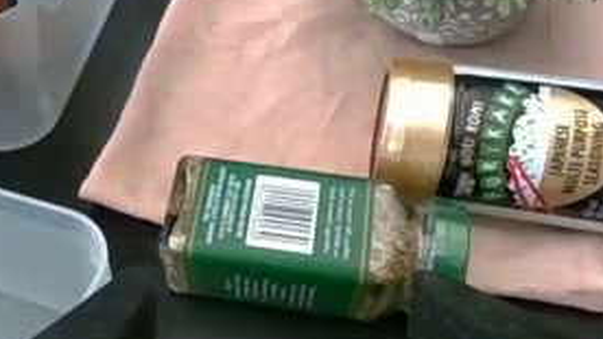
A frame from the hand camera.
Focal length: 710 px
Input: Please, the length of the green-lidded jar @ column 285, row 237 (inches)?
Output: Roughly 4.2 inches
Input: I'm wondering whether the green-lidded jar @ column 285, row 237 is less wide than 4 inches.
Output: Yes
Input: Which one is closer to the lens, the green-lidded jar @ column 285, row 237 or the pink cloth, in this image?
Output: The green-lidded jar
